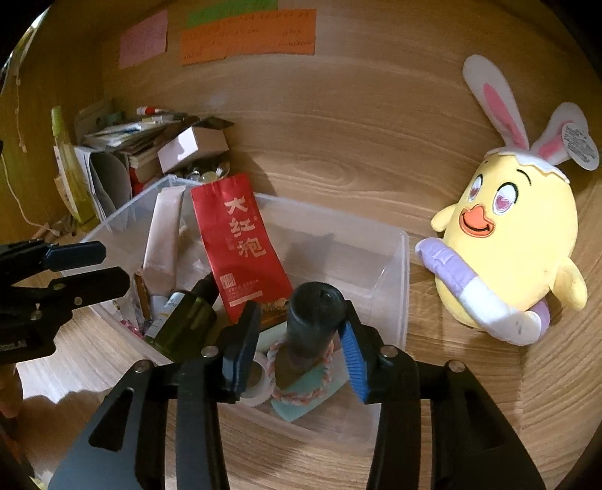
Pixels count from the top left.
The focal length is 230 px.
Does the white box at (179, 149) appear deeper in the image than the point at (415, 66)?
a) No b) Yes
b

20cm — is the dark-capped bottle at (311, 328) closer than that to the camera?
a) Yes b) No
a

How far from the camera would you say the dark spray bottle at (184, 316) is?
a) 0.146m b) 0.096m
a

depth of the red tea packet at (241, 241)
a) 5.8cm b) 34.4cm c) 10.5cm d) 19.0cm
d

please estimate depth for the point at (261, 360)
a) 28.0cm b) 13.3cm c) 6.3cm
b

